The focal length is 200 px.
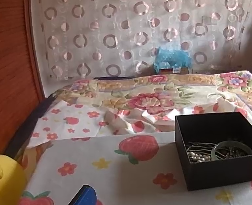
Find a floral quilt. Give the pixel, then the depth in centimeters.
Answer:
[159,99], 120.3 centimeters

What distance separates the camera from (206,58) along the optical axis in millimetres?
2044

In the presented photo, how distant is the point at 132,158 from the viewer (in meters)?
0.347

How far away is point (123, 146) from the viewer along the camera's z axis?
1.267ft

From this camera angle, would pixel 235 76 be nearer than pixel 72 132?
No

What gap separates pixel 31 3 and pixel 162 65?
1.634m

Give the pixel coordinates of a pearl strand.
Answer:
(199,157)

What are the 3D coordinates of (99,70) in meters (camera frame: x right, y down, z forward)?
(-0.302, -0.349, 2.201)

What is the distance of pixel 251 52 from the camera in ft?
6.464

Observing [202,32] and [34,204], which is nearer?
[34,204]

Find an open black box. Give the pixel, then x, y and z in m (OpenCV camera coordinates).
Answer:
(221, 150), at (0.160, 0.080, 0.307)

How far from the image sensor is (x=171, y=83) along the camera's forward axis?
4.517 feet

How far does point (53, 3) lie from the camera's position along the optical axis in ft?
6.223

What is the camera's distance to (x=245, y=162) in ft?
0.767

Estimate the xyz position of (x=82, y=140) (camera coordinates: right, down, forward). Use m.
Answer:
(-0.094, 0.077, 0.419)

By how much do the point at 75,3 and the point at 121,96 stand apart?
4.184ft

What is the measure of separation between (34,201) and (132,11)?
1.969m

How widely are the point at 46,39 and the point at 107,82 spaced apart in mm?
1106

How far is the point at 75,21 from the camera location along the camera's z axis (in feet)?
6.505

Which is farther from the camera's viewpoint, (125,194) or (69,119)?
(69,119)
